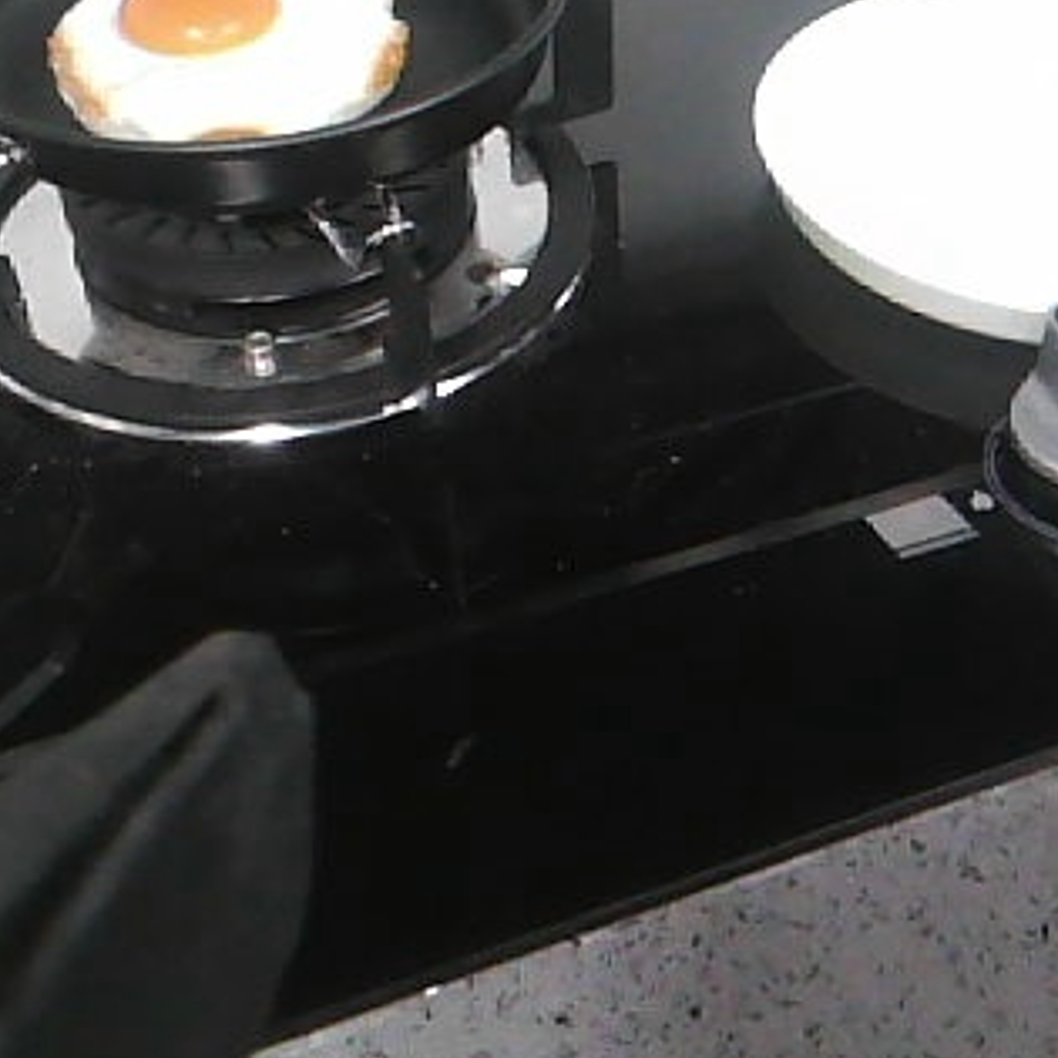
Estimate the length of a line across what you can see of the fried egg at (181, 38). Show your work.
Actual size ≈ 9.0 cm
Endpoints: (52, 38), (408, 38)
Apparent size = 408 − 52 = 356 px
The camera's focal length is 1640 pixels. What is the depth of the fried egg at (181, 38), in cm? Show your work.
Distance = focal length × actual size ÷ apparent size = 1640 × 9.0 ÷ 356 = 41.5 cm
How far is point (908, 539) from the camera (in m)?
0.40
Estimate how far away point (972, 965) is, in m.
0.32
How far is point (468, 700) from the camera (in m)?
0.36
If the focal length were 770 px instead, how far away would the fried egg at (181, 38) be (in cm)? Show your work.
Distance = focal length × actual size ÷ apparent size = 770 × 9.0 ÷ 356 = 19.5 cm
